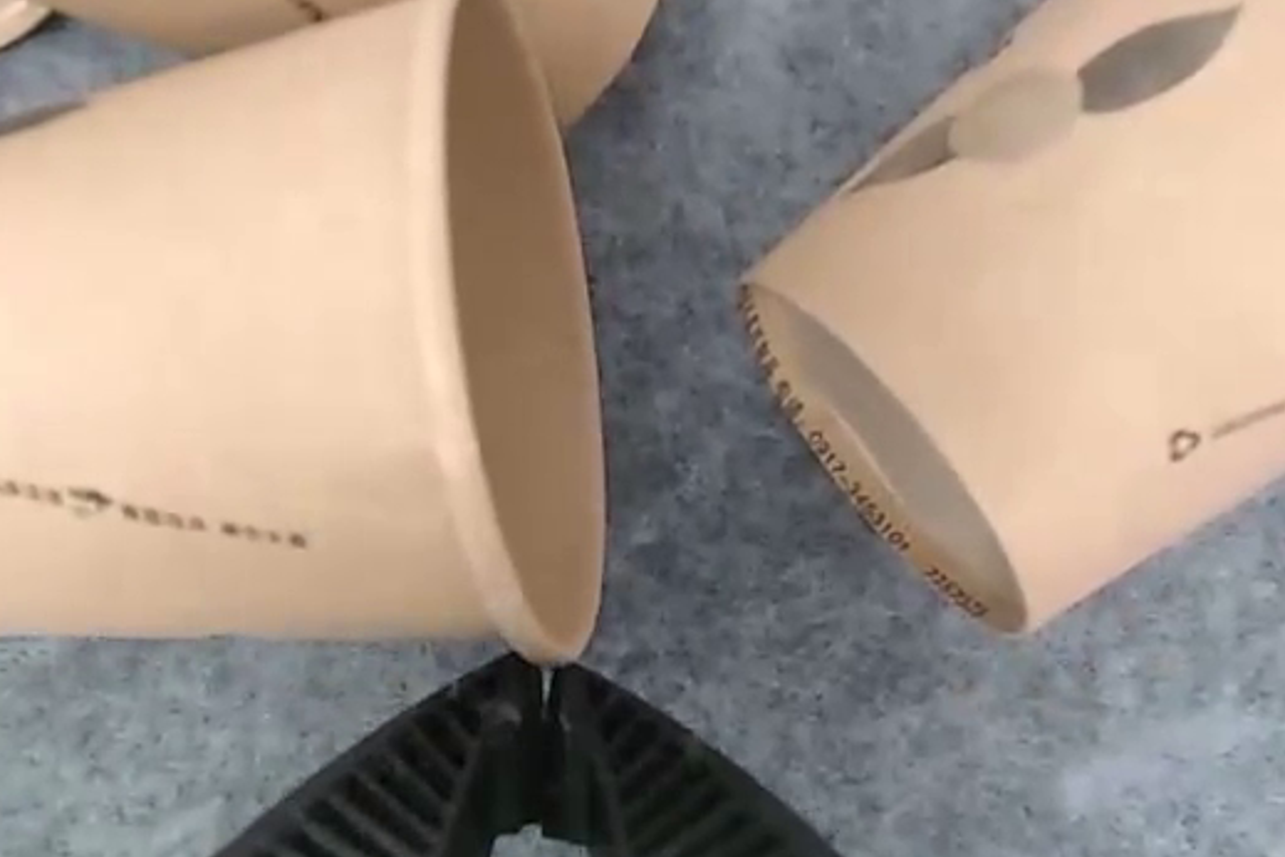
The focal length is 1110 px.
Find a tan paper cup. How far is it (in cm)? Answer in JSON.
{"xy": [214, 350], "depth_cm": 8.9}
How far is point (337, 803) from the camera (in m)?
0.103
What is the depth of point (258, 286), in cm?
8.8
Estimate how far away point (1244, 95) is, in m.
0.108
